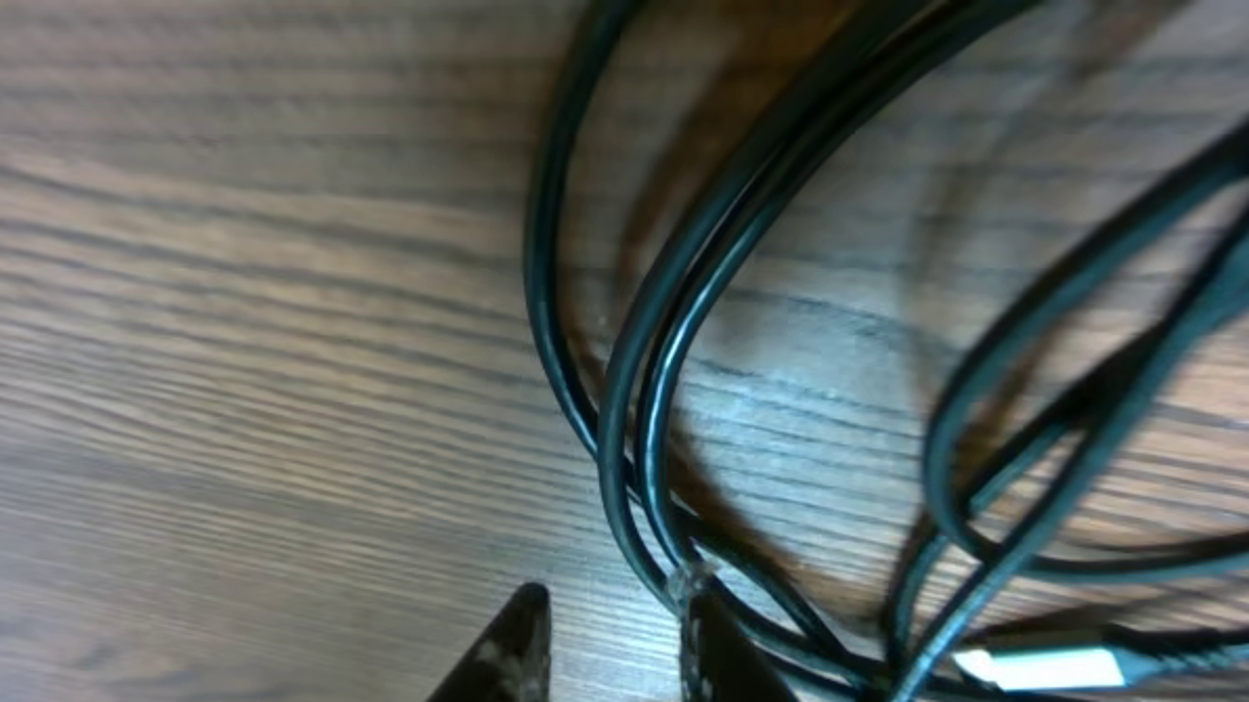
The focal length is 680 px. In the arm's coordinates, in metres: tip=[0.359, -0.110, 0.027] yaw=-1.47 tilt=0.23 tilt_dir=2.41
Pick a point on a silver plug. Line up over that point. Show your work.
Silver plug: pixel (1040, 669)
Where the gripper would land: (644, 491)
Offset right in the image ≈ 0.078 m
Offset up in the image ≈ -0.040 m
Image right, in the arm's axes = (cos(yaw), sin(yaw)) = (cos(-1.47), sin(-1.47)) = (0.101, -0.995)
Image up, in the arm's axes = (-sin(yaw), cos(yaw)) = (0.995, 0.101)
Move = offset right × image right + offset up × image up = 0.078 × (0.101, -0.995) + (-0.040) × (0.995, 0.101) = (-0.032, -0.082) m
New position = tip + move = (0.359, -0.110) + (-0.032, -0.082) = (0.327, -0.192) m
Distance to move = √((-0.032)² + (-0.082)²) = 0.088 m
Lined up to begin with (within 0.02 m)? 0.088 ≥ 0.02, so no
